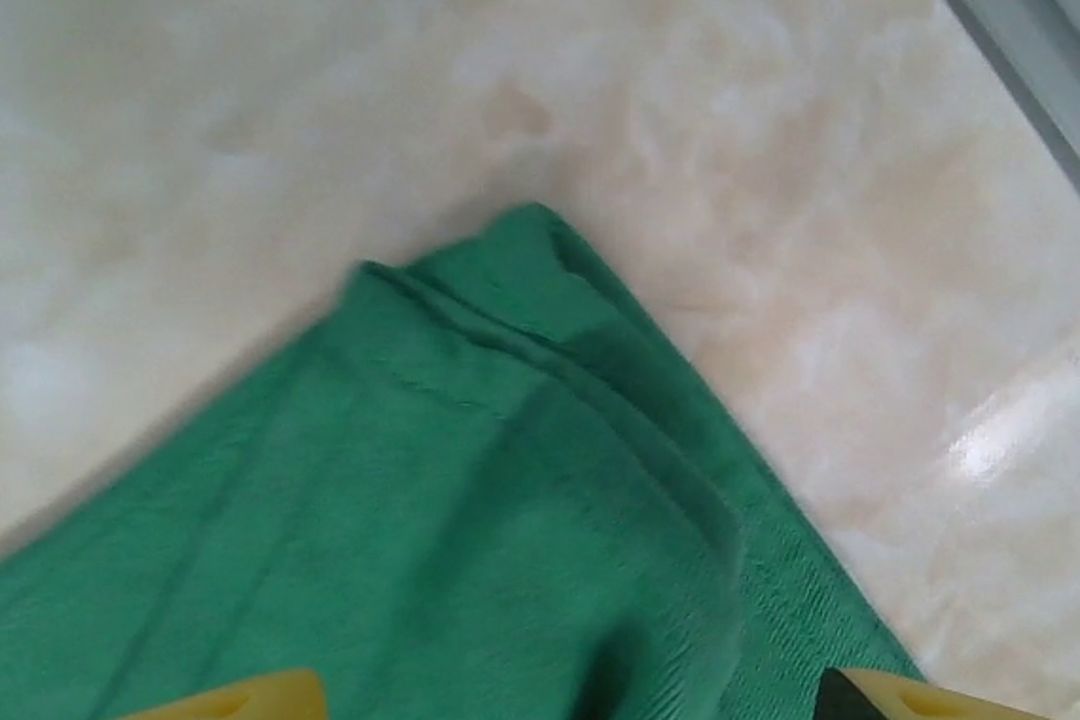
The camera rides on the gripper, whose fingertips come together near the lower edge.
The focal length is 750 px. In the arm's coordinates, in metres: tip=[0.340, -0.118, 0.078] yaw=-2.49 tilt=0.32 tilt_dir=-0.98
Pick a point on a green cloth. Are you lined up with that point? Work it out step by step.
Green cloth: at (478, 503)
Where the gripper would land: (568, 573)
Offset right in the picture ≈ -0.019 m
Offset up in the picture ≈ 0.012 m
Picture right, in the arm's axes = (cos(yaw), sin(yaw)) = (cos(-2.49), sin(-2.49)) = (-0.795, -0.606)
Picture up, in the arm's axes = (-sin(yaw), cos(yaw)) = (0.606, -0.795)
Move = offset right × picture right + offset up × picture up = -0.019 × (-0.795, -0.606) + 0.012 × (0.606, -0.795) = (0.022, 0.002) m
Goal = tip + move = (0.340, -0.118) + (0.022, 0.002) = (0.362, -0.116) m
Distance to move = √(0.022² + 0.002²) = 0.022 m
Lined up (within 0.02 m)? 0.022 ≥ 0.02, so no
